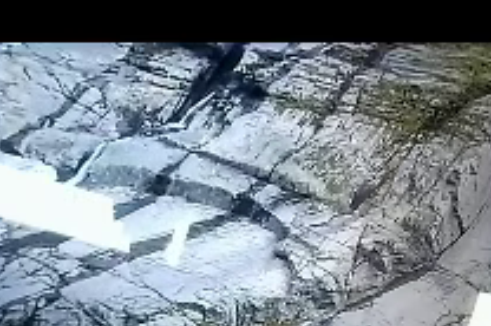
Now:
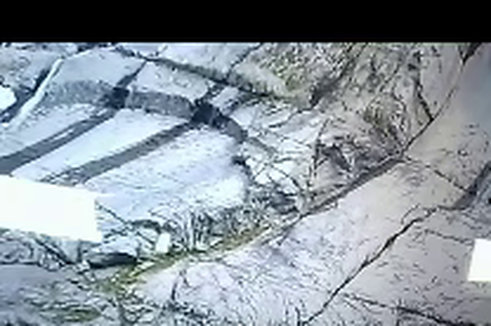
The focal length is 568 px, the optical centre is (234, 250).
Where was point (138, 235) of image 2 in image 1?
[183, 315]
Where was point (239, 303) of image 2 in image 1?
out of view
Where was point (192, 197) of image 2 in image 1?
[236, 285]
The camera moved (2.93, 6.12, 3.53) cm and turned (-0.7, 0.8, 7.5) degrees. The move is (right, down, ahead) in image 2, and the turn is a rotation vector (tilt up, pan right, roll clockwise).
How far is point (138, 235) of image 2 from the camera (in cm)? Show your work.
In image 1: (183, 315)
Lens distortion: small
Corrected for the turn = (183, 315) rotated by (0.7, -0.8, -7.5) degrees = (184, 315)
Parallax in y = 315 - 235 = 80 px
Pixels from centre = 315 - 250 = 65 px
Depth = (focal length * move down - pixels from centre * move ahead) / parallax = (568 * 6.12 - 65 * 3.53) / 80 = (3476.16 - 229.45) / 80 = 3246.71 / 80 = 40.6 cm
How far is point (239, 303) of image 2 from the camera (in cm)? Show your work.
In image 1: out of view, so can't triangulate
Estimated depth ~ 42.0 cm
